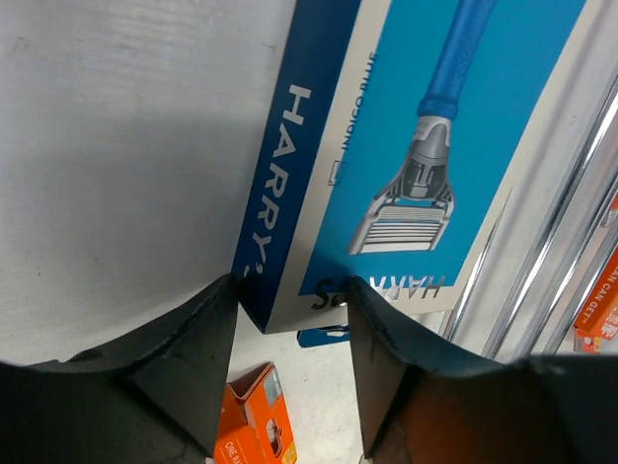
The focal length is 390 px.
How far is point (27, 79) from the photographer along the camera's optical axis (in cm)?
9.9

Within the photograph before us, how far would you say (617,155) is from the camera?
11.85 inches

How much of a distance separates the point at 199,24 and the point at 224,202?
5.9 cm

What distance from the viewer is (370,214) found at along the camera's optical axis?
0.140m

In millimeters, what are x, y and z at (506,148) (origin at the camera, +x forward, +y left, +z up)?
(163, -83, 35)

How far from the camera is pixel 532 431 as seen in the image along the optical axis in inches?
1.35

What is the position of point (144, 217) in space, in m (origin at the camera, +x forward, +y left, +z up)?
(0.131, 0.056, 0.005)

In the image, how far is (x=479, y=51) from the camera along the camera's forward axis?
0.133 meters

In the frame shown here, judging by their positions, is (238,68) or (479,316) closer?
(238,68)

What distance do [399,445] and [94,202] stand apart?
0.109m

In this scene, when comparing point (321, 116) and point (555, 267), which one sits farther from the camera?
point (555, 267)

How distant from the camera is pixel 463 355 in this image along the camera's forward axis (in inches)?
2.94

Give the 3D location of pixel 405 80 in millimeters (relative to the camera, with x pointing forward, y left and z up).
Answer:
(123, -30, 48)

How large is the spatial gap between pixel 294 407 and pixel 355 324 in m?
0.128

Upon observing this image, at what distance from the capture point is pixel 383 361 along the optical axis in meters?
0.081

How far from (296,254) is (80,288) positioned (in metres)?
0.074

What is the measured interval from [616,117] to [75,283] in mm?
343

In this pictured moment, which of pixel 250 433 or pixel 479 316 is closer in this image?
pixel 250 433

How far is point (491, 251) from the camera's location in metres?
0.266

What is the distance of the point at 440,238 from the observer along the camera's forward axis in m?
0.167

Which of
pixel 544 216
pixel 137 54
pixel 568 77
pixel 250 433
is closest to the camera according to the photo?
pixel 137 54

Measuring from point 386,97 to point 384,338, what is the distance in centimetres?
7.5

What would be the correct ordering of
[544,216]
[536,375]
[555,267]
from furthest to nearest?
[555,267] > [544,216] > [536,375]
